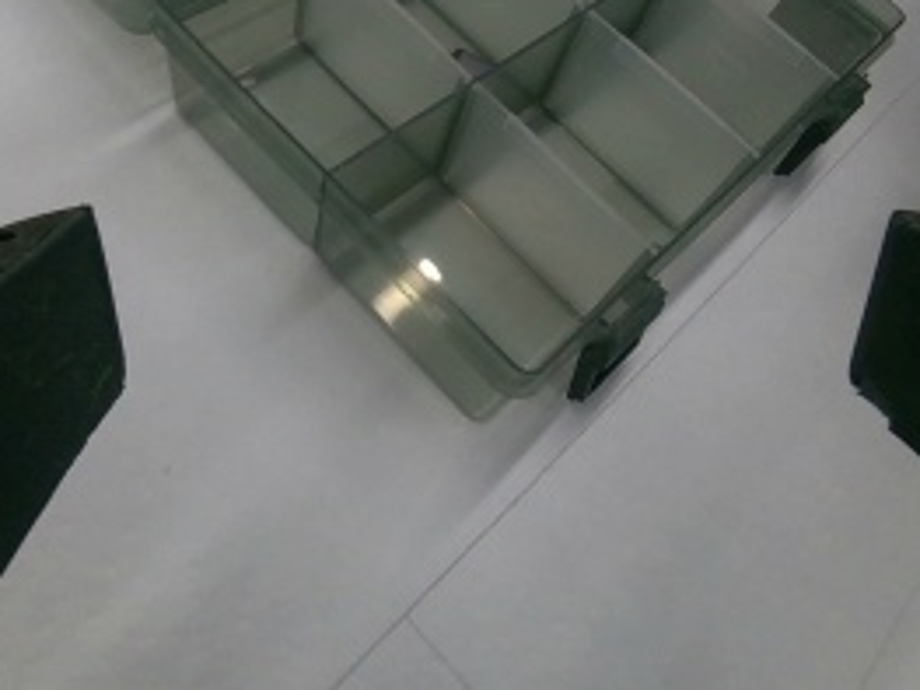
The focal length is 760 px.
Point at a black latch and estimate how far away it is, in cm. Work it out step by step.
Position in the image: (634, 309)
Endpoints: (574, 397), (654, 282)
Span in pixels = √((654 − 574)² + (397 − 282)²) = 140 px
True span ≈ 3.6 cm
Distance = focal length × true span / span in pixels = 760 × 3.6 / 140 = 19.5 cm
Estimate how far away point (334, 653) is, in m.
0.165
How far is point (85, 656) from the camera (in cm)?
15.4
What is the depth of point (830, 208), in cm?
26.0
